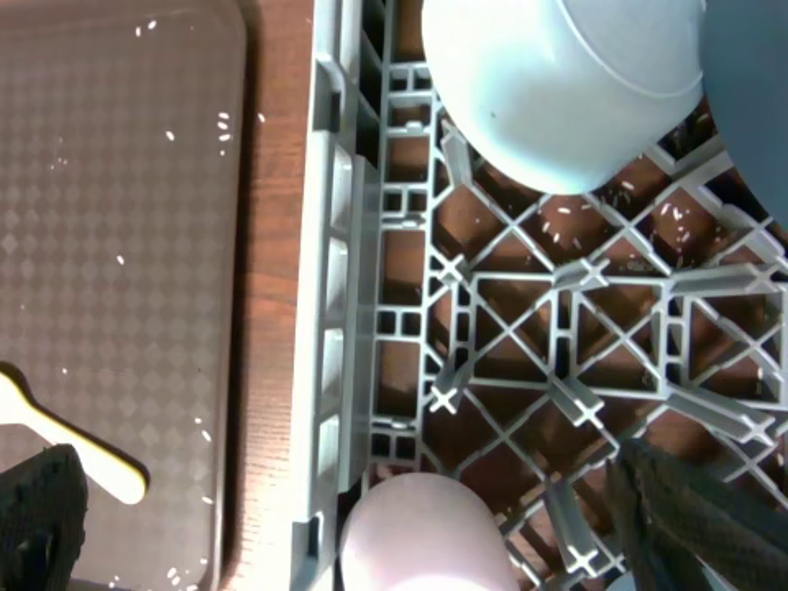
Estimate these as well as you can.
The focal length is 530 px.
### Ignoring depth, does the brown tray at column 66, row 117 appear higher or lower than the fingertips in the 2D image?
Higher

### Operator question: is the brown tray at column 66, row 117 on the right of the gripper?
No

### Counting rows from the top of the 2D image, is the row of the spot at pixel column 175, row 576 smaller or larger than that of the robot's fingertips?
Larger

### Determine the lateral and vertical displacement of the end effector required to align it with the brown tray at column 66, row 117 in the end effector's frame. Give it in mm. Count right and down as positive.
[-191, -29]

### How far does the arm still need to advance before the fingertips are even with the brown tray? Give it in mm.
316

